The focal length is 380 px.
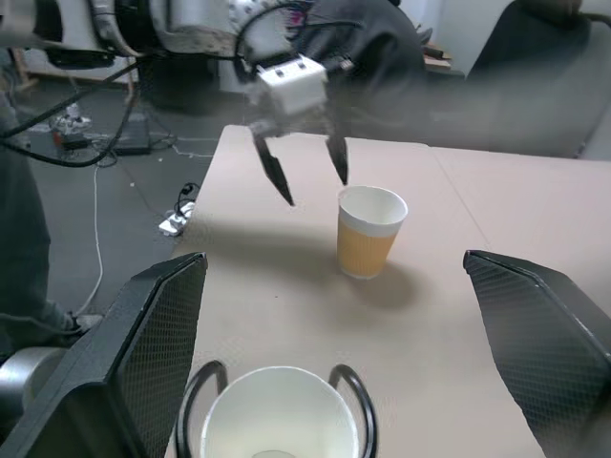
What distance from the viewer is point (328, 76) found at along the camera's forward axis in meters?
0.350

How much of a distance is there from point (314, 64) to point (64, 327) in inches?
41.43

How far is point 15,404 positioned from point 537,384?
461mm

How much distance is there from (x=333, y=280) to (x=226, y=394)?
0.228 m

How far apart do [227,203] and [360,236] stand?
211mm

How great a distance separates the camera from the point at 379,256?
40.0 centimetres

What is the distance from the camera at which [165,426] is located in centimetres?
7.2

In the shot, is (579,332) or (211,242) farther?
(211,242)

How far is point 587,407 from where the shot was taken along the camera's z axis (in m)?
0.061

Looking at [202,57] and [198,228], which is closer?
[202,57]

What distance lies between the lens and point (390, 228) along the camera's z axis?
372 millimetres

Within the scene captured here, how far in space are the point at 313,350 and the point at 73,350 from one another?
0.970 ft

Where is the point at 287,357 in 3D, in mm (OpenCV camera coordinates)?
(-11, 113, 330)

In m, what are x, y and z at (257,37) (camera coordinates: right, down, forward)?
(-0.038, -0.170, 0.334)

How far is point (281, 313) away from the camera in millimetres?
369

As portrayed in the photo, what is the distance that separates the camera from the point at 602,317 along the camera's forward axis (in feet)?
0.216

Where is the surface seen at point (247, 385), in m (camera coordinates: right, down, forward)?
(-0.029, 0.086, 0.207)

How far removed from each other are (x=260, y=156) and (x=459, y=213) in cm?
32.4

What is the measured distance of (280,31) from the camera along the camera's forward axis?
338 mm

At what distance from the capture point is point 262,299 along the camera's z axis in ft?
1.252

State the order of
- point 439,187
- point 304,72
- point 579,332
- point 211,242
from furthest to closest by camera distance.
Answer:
point 439,187 → point 211,242 → point 304,72 → point 579,332

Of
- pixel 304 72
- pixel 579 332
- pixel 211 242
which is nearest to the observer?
pixel 579 332

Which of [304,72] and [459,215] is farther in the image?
[459,215]
